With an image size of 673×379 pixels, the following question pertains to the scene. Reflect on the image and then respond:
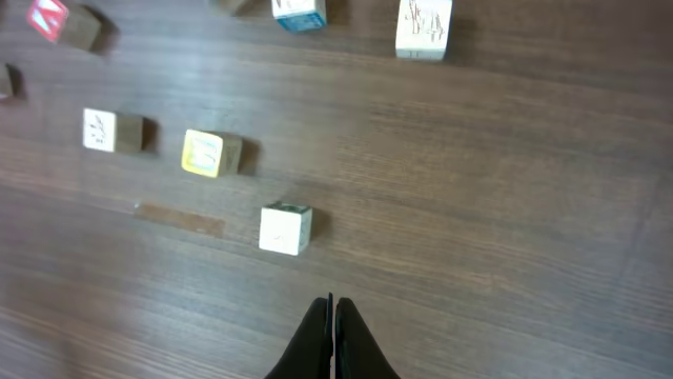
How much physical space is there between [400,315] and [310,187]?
0.12m

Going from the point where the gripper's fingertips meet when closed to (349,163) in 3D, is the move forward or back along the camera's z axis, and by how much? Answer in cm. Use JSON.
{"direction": "forward", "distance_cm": 16.2}

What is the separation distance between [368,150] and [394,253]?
80 mm

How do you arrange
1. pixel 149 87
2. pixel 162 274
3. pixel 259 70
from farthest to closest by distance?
1. pixel 162 274
2. pixel 149 87
3. pixel 259 70

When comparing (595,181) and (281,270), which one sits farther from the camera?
(281,270)

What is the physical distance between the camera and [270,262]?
282 millimetres

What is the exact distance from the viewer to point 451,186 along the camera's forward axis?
243 mm

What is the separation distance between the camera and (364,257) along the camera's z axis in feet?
0.87

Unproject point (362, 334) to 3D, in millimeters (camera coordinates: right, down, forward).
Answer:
(6, 30, 71)

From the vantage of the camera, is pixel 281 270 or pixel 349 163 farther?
pixel 281 270

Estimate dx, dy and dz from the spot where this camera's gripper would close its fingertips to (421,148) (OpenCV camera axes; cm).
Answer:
(6.3, -6.3, 15.0)

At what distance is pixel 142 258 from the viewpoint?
31.0 cm

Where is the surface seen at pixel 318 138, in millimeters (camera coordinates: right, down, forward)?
(-12, -38, 260)

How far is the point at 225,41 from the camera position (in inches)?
10.48

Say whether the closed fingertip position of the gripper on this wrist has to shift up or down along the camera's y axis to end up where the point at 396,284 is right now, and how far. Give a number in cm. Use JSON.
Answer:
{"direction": "down", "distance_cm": 3.9}

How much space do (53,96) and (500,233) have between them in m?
0.40

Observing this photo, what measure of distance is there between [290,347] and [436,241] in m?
0.20

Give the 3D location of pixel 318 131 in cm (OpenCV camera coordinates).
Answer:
(-1.2, -4.3, 25.9)

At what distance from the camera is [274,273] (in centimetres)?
28.3

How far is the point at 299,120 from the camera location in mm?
261

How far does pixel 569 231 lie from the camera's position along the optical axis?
23.0 cm

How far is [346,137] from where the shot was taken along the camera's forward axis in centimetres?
25.5

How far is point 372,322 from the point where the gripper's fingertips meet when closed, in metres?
0.19

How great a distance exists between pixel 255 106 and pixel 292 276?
0.457ft

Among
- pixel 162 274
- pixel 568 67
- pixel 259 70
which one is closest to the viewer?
pixel 568 67

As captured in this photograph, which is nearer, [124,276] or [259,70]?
[259,70]

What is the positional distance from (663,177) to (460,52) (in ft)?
0.49
